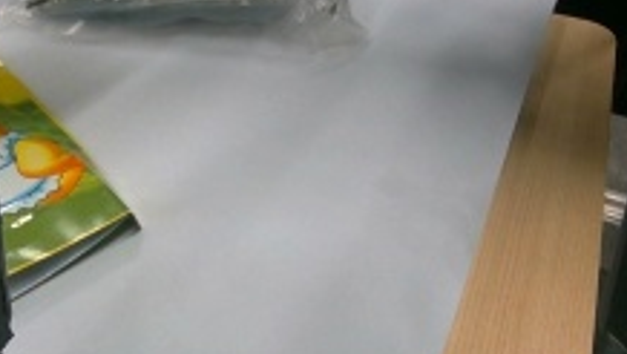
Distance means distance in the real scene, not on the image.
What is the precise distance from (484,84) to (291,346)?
0.206 metres

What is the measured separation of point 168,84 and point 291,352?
0.176 meters

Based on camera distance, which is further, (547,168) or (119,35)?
(119,35)

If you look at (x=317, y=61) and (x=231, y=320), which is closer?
(x=231, y=320)

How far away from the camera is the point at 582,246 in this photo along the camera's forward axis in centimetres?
29.0

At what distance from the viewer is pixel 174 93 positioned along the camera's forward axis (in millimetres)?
322

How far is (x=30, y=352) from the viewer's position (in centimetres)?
19.6

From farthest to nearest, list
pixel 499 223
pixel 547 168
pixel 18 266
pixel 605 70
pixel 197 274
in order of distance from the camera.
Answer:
pixel 605 70, pixel 547 168, pixel 499 223, pixel 197 274, pixel 18 266

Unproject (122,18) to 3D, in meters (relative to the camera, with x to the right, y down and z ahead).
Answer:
(-0.114, -0.094, 0.362)

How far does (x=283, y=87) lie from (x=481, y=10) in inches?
6.67

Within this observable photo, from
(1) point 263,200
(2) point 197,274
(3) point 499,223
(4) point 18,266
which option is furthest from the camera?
(3) point 499,223

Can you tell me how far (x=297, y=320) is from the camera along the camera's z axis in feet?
0.717

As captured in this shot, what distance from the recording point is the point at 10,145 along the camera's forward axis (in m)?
0.245

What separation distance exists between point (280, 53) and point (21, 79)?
14.4 cm

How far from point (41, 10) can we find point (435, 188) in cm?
25.5

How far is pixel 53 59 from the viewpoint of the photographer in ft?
1.118

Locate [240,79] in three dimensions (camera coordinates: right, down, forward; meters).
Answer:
(-0.041, -0.053, 0.338)

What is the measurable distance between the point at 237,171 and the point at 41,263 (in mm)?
93

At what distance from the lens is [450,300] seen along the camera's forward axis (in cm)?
23.3

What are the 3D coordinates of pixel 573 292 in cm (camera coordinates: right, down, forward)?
(10.6, 4.8, 26.8)

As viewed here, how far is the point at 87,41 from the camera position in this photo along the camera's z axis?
357 mm

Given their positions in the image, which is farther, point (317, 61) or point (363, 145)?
point (317, 61)

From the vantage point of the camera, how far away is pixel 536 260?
28.0 cm
